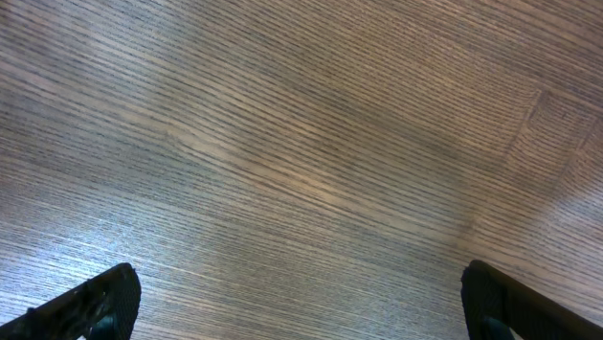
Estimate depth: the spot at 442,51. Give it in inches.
5.9in
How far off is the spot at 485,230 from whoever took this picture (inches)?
6.7in
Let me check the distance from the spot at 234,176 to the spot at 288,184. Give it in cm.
2.7cm
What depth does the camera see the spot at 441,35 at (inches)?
5.9in
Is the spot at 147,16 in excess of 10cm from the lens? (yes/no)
yes
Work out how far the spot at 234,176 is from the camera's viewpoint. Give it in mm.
152mm
